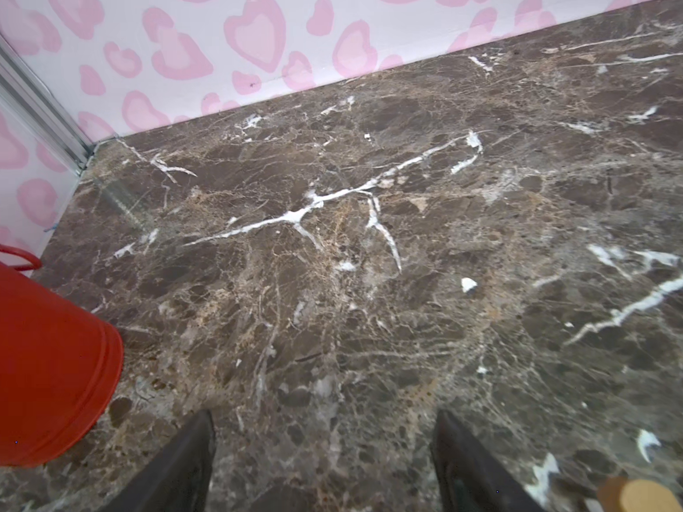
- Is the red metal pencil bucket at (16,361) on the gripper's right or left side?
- My answer: left.
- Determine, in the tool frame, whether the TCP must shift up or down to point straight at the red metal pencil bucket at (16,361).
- Move down.
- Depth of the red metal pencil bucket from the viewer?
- Depth: 14.8 centimetres.
